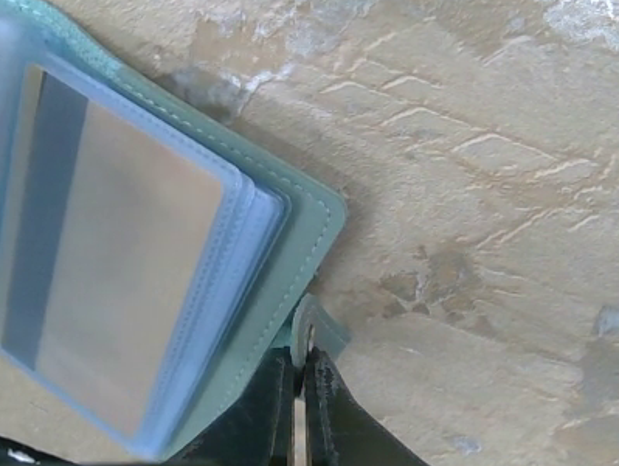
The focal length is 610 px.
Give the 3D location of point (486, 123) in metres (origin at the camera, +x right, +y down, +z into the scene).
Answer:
(0.038, -0.023, 0.133)

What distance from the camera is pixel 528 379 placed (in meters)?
0.16

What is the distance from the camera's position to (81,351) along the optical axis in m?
0.16

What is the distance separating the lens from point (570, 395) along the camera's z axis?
0.16 meters

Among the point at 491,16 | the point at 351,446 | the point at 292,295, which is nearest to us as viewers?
the point at 351,446

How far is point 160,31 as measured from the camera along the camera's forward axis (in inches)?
5.47

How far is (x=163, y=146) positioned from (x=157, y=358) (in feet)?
0.19

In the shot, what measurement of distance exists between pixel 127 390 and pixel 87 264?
0.125 feet

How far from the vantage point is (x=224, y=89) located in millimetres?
141

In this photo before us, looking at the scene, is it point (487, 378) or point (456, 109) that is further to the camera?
point (487, 378)

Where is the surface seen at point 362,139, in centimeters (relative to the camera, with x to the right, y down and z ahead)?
(1.2, -2.1, 13.9)

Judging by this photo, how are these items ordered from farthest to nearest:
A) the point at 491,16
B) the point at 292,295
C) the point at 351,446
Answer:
the point at 292,295 > the point at 491,16 > the point at 351,446

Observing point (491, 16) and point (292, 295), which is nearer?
point (491, 16)

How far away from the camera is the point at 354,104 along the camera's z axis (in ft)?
0.45

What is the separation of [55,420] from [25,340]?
0.04 meters

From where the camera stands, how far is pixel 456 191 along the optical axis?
0.459 feet

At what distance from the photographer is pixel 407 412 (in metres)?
0.17

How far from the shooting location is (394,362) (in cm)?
16.2

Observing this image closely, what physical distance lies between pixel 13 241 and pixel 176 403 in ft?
0.19

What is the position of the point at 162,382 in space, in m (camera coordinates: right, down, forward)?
(-0.039, 0.040, 0.159)

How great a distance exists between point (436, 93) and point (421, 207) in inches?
1.01

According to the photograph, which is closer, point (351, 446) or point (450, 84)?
point (351, 446)

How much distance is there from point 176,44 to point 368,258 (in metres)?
0.07
